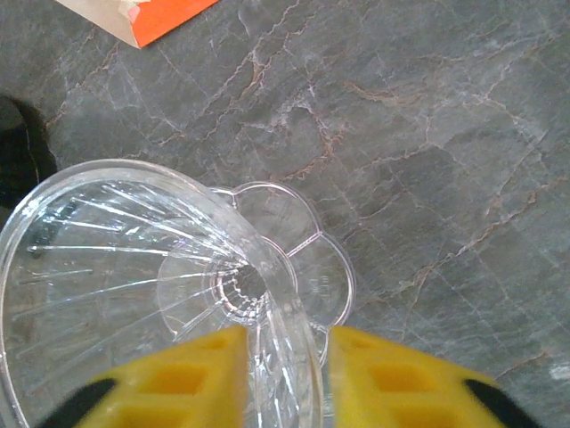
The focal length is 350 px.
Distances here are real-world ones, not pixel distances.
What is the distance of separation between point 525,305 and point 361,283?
6.2cm

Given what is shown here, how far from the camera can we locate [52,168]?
20.3cm

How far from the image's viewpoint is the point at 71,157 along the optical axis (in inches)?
7.81

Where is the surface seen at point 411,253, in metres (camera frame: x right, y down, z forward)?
(0.051, 0.018, 0.143)

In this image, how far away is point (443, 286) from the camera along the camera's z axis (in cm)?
14.0

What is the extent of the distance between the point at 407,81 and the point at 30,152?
0.21 m

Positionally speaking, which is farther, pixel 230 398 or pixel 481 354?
pixel 481 354

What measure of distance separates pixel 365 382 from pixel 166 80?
6.48 inches

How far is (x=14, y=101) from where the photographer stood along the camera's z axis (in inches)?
8.24

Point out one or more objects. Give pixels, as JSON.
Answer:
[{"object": "clear ribbed dripper", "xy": [134, 259]}]

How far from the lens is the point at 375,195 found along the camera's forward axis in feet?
0.48

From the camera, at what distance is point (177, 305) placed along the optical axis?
0.18 meters

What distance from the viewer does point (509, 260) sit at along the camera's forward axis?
132 millimetres

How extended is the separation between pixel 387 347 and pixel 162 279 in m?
0.13

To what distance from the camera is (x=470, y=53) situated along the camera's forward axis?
0.426ft

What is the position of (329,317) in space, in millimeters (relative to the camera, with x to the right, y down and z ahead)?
(19, 48, 157)

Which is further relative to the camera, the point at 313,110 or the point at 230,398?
the point at 313,110

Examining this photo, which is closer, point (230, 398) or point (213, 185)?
point (230, 398)
